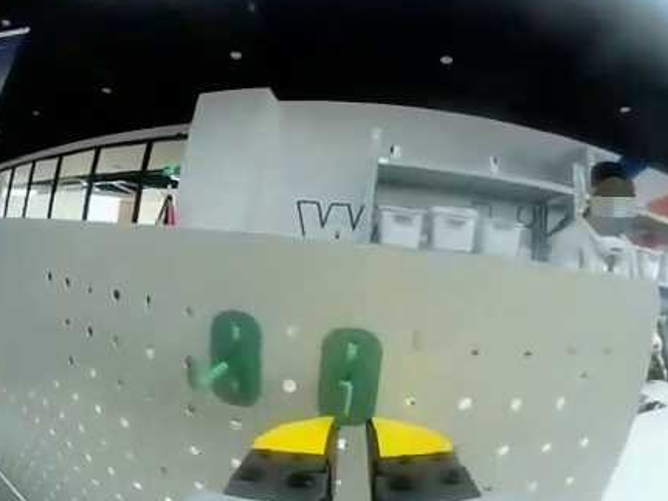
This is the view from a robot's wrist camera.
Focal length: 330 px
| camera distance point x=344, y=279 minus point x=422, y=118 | -7.9 ft |
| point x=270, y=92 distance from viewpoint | 8.8 ft |
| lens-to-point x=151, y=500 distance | 0.5 ft |
